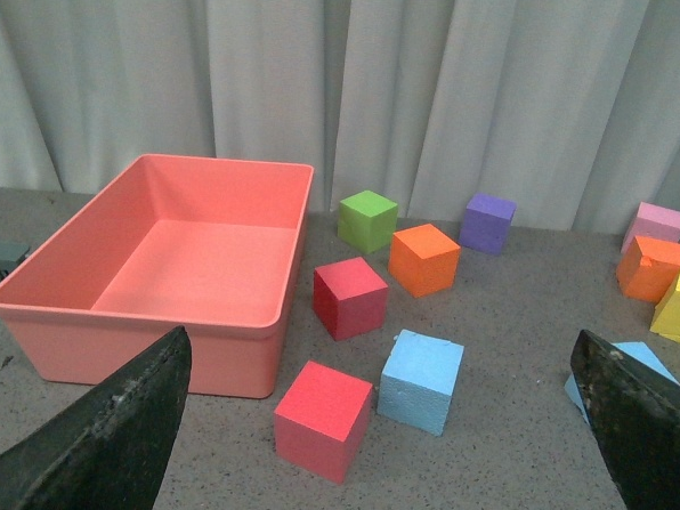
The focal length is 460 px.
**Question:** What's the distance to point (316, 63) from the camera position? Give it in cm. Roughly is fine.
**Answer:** 62 cm or so.

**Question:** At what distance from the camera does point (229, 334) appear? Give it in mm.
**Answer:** Depth: 359 mm.

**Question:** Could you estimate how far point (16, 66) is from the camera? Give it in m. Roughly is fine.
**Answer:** I'd estimate 0.65 m.

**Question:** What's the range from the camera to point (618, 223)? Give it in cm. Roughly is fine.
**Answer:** It's about 72 cm away.

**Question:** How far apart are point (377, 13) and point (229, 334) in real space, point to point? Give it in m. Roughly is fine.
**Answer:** It's about 0.45 m.

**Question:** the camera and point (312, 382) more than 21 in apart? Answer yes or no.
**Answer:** no

